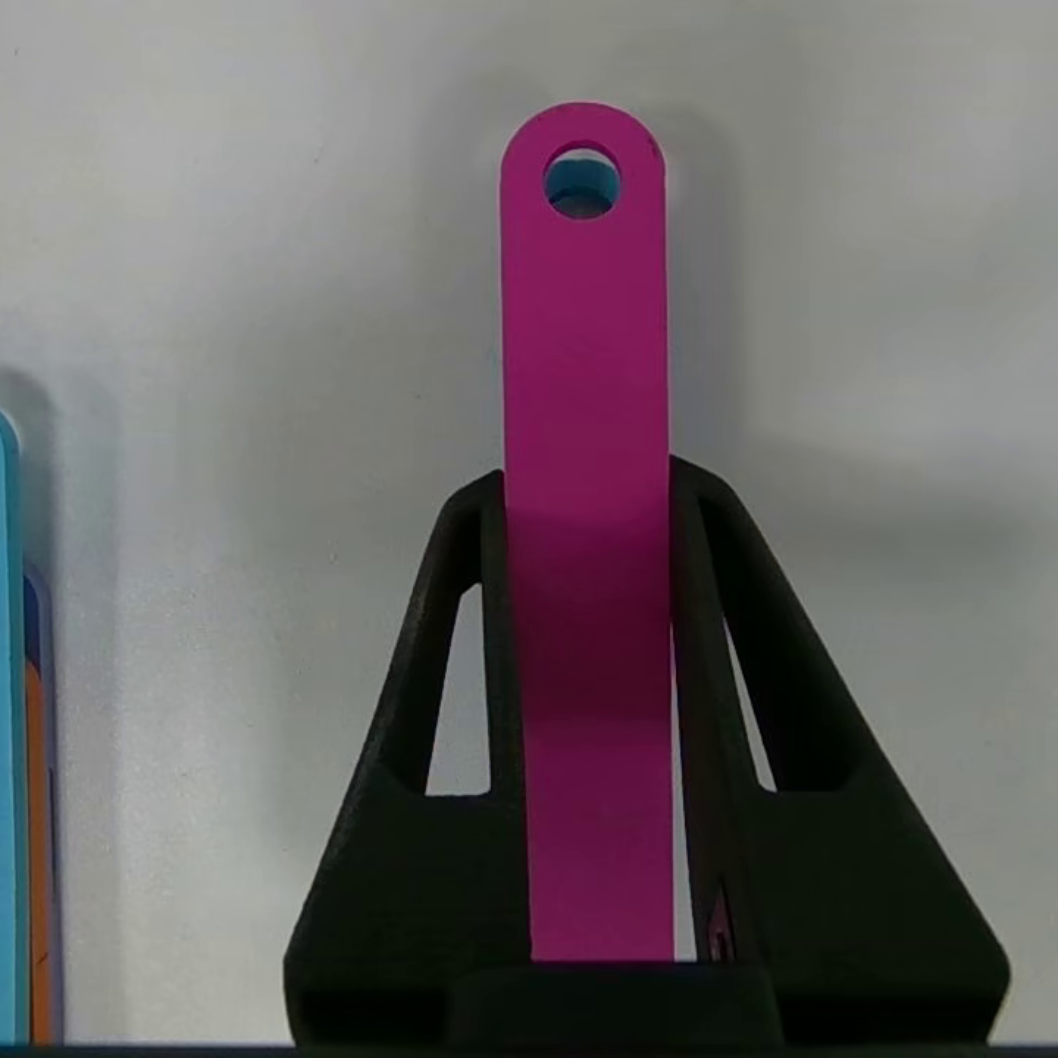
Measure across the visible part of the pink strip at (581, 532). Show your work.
Physical size ≈ 1.9 cm
Edge pixels: (508, 533), (668, 531)
Apparent size = √((668 − 508)² + (533 − 531)²) = 160 px
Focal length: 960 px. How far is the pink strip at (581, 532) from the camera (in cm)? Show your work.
Distance = focal length × physical size ÷ apparent size = 960 × 1.9 ÷ 160 = 11.4 cm
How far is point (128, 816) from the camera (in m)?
0.136
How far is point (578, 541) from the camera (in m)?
0.116
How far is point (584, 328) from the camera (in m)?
0.114
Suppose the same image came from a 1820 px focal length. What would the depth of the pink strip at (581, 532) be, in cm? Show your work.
Distance = focal length × physical size ÷ apparent size = 1820 × 1.9 ÷ 160 = 21.6 cm
